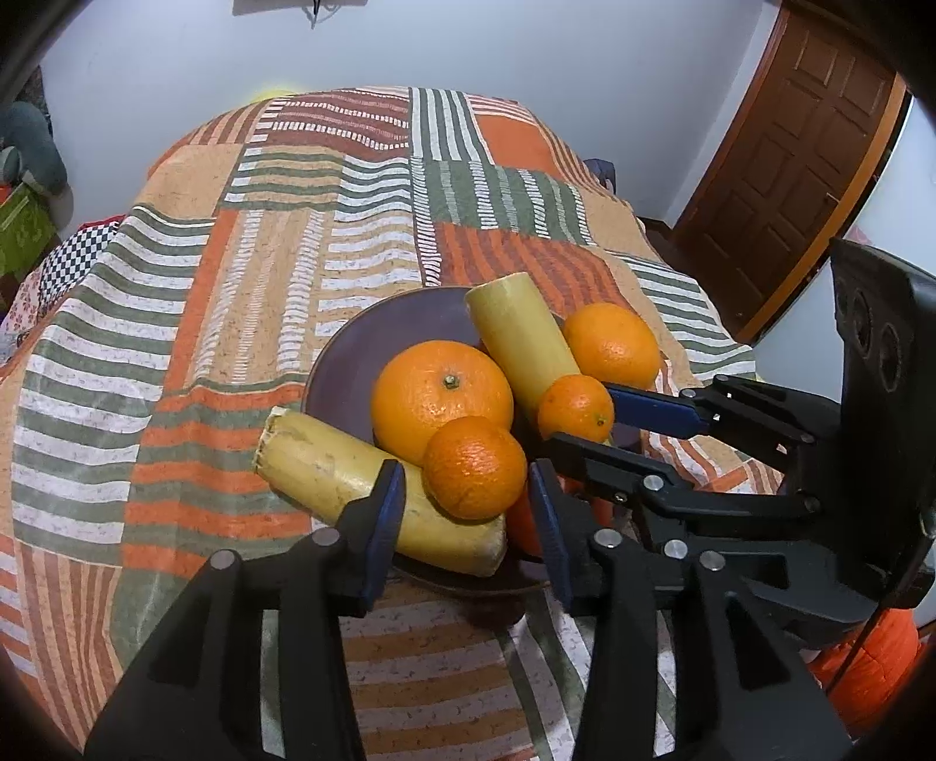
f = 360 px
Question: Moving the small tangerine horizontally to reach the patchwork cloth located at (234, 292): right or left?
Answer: left

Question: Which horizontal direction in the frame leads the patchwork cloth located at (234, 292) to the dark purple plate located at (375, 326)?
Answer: right

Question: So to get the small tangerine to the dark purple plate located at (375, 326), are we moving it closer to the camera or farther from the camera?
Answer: farther

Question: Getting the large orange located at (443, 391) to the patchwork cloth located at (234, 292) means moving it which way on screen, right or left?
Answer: left

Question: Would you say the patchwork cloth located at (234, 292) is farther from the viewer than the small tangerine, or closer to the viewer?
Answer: farther

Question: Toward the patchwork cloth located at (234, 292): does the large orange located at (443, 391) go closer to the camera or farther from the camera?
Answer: farther

